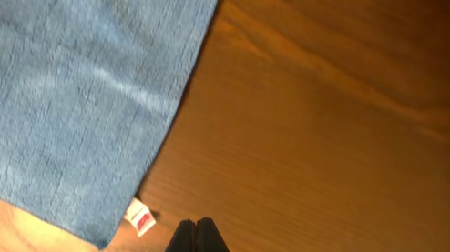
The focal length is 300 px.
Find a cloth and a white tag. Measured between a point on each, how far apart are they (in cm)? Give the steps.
Cloth: at (50, 53), depth ≈ 25.4 cm
White tag: at (138, 216), depth ≈ 27.0 cm
Offset across the image ≈ 16.3 cm
Depth offset = 27.0 - 25.4 = 1.6 cm
Total distance = √(offset across the image² + depth offset²) = √(16.3² + 1.6²) = 16.4 cm
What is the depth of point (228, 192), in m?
0.268
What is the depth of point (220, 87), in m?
0.258
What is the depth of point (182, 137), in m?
0.262
